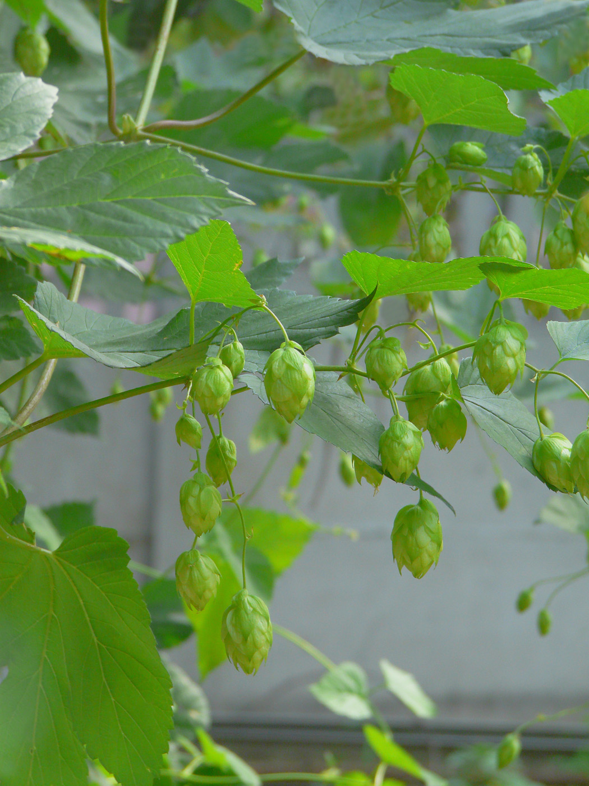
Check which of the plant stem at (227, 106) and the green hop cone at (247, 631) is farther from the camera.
The plant stem
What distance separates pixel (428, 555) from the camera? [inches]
Roughly 15.8 inches
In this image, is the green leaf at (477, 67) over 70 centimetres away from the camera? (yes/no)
No
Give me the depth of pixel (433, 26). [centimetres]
Roughly 47.5 centimetres
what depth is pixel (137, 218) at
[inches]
Roughly 14.2 inches
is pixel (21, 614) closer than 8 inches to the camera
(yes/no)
No
